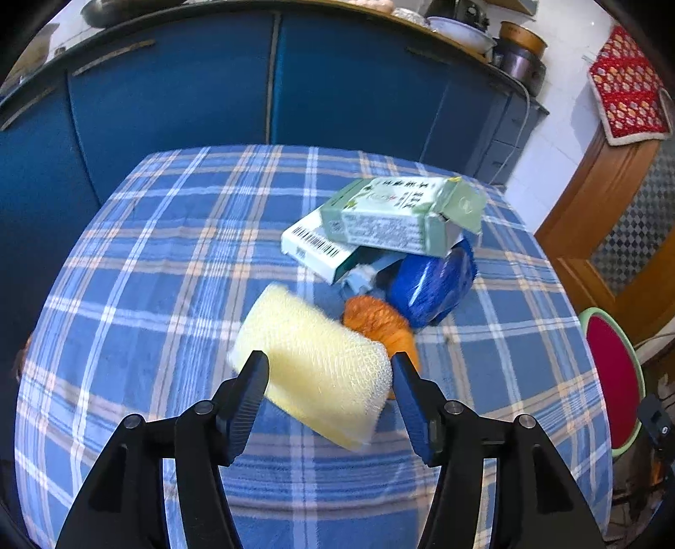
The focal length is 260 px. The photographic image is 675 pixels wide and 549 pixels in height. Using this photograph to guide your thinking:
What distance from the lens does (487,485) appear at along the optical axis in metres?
0.106

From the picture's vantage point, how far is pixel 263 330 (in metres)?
0.135

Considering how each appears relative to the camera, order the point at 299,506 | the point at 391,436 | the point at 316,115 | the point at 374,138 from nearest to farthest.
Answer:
1. the point at 299,506
2. the point at 391,436
3. the point at 316,115
4. the point at 374,138

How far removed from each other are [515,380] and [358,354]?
137 mm

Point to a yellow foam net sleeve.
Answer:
[314,363]

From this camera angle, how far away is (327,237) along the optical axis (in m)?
0.180

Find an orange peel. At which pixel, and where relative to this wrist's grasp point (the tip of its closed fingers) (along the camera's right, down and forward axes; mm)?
[376,323], offset (25, -15, 14)

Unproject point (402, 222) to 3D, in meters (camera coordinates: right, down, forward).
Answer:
(0.039, -0.037, 0.138)

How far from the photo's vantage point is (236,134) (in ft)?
1.373

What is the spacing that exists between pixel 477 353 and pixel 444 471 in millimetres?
139

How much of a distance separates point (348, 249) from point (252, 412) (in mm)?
126

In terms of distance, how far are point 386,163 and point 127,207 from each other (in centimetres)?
32.8

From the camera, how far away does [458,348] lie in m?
0.166

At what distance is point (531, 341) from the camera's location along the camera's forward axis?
0.176 metres

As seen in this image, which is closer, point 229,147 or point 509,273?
point 509,273

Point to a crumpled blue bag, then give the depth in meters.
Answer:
(435, 283), 0.151 meters

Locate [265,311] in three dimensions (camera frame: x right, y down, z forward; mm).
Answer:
(-36, 13, 139)

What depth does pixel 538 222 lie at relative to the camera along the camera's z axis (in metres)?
1.008

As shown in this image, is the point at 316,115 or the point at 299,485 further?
the point at 316,115

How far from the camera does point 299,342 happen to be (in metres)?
0.129

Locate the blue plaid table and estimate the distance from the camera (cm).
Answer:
[169,254], 18.3 cm
